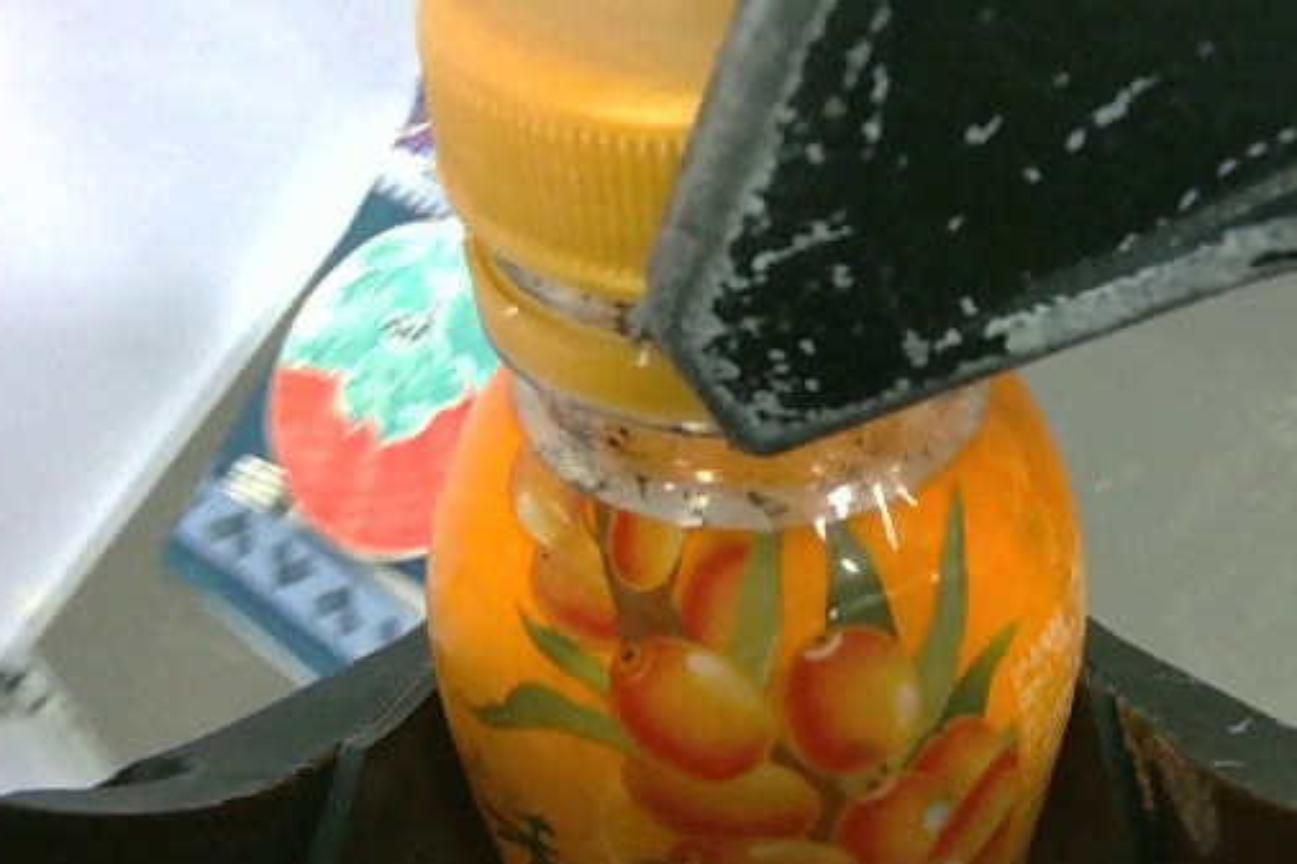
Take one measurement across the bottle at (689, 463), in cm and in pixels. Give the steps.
Physical size ≈ 5.2 cm
Endpoints: (452, 467), (1057, 459)
Size in pixels = sqrt((1057 - 452)^2 + (467 - 459)^2) = 605 px
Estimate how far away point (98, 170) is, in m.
0.593
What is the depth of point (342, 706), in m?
0.088
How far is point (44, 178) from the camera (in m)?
0.573
